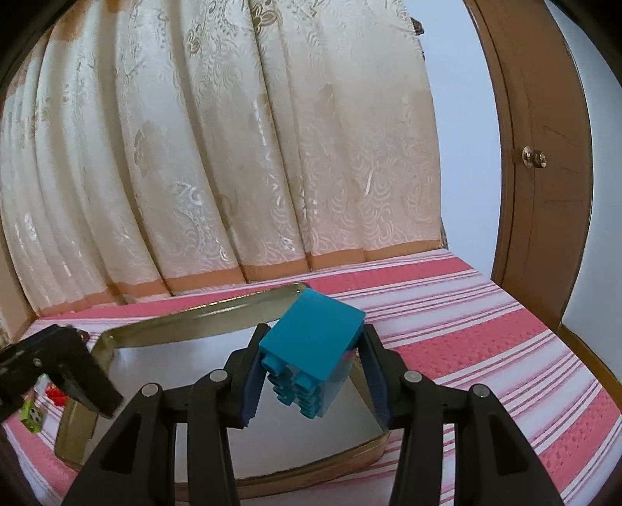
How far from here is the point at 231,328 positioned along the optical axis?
27.1cm

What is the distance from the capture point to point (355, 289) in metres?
0.338

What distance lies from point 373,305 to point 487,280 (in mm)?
194

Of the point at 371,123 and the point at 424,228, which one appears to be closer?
the point at 371,123

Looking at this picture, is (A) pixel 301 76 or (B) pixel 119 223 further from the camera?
(B) pixel 119 223

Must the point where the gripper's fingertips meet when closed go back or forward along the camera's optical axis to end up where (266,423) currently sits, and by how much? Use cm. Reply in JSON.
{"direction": "forward", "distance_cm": 3.1}

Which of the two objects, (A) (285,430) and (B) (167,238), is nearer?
(A) (285,430)

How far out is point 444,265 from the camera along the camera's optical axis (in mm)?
364

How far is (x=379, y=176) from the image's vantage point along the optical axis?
33.6 centimetres

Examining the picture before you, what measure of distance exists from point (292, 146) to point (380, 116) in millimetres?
136

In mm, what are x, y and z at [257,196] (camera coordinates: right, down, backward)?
(-83, -105, -334)

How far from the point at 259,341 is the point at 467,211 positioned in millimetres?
543

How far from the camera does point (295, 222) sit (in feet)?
1.171

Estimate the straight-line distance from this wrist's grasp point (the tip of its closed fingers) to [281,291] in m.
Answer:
0.151

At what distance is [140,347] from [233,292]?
17.5 centimetres

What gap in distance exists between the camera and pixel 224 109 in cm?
27.0

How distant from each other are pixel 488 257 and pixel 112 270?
2.928 ft

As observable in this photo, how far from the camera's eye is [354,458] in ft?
0.337

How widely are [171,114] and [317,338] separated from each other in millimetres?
357

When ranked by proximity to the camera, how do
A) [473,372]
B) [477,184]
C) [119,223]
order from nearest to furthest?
1. [473,372]
2. [119,223]
3. [477,184]

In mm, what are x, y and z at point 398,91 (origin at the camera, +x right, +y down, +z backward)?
(125, -260, -264)

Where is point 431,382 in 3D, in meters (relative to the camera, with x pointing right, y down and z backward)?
(0.041, 0.040, -0.070)

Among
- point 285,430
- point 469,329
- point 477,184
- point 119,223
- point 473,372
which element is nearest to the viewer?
point 285,430

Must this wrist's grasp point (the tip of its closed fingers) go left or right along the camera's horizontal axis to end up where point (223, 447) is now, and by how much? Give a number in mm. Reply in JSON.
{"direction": "left", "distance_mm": 25}

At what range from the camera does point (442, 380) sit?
177 mm

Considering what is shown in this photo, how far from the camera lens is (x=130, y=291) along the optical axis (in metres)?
0.379

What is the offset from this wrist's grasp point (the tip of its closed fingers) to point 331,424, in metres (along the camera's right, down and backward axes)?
(0.012, 0.081, -0.024)
